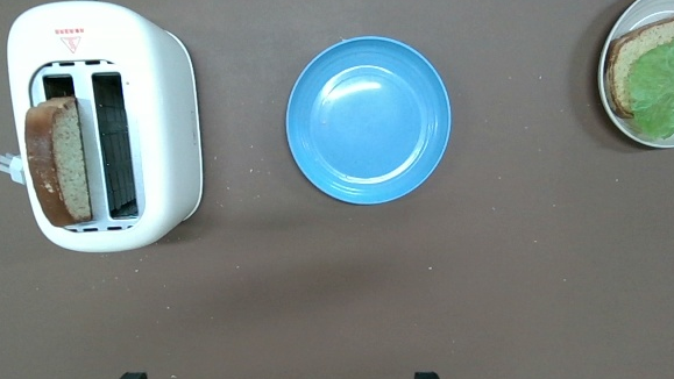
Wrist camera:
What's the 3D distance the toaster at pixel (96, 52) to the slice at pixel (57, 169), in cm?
10.8 centimetres

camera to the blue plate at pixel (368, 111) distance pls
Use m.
0.555 metres

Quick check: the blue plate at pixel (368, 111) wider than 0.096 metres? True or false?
true

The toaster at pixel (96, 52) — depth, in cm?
38.1 centimetres

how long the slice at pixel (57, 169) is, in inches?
4.0 inches

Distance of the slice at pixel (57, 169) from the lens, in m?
0.349 metres

